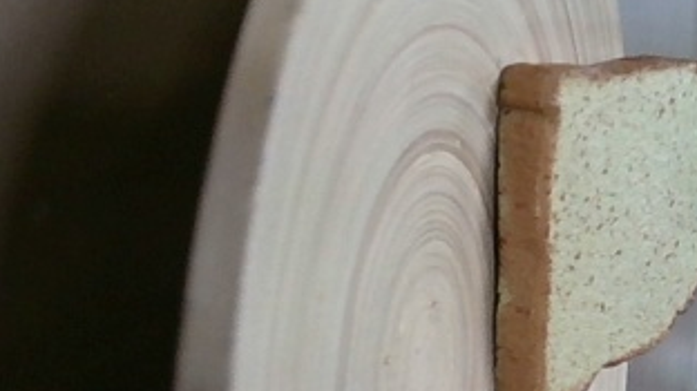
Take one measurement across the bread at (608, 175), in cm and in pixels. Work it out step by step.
Physical size ≈ 10.4 cm
Endpoints: (607, 366), (610, 62)
Size in the image = √((610 - 607)² + (366 - 62)²) = 304 px
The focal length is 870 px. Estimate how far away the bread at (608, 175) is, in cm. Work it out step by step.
Depth = focal length × physical size / size in the image = 870 × 10.4 / 304 = 29.8 cm
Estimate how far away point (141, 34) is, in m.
0.145
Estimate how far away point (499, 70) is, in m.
0.252
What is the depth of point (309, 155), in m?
0.148
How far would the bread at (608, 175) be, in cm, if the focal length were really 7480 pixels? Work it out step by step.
Depth = focal length × physical size / size in the image = 7480 × 10.4 / 304 = 255.9 cm
